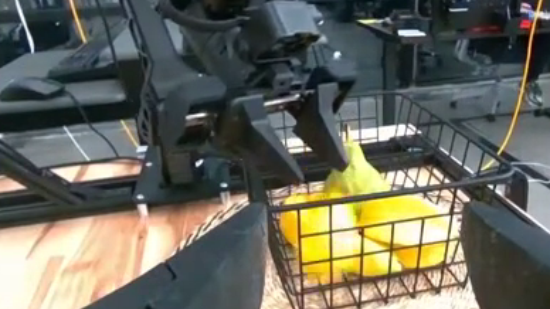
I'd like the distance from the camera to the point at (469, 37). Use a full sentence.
Along the camera's viewing axis, the point at (469, 37) is 216.6 centimeters out.

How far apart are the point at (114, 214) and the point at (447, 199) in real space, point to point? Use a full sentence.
The estimated distance from the point at (447, 199) to the point at (114, 214) is 42.9 centimeters.

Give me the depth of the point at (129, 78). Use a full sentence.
The point at (129, 78) has a depth from the camera of 93.0 centimeters.

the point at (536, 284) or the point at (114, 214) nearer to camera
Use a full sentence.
Comparing the point at (536, 284) and the point at (114, 214), the smaller distance from the camera belongs to the point at (536, 284).

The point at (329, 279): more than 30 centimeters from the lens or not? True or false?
true

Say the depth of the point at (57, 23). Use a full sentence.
The camera sees the point at (57, 23) at a depth of 349.0 centimeters.

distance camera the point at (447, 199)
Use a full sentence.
The distance from the camera to the point at (447, 199) is 56.5 centimeters.

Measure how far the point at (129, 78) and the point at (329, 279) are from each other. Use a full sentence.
The distance separating the point at (129, 78) and the point at (329, 279) is roughly 66.3 centimeters.

